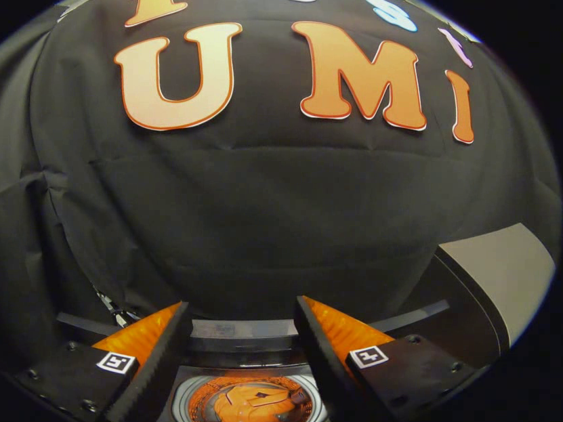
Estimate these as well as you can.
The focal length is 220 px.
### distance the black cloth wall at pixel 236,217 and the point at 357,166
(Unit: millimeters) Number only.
339

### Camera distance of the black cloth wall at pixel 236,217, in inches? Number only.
21.4

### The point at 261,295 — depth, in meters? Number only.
0.686

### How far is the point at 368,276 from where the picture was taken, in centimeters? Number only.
69.4

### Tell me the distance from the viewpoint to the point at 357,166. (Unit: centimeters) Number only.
50.8

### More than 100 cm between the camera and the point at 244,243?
Nope.

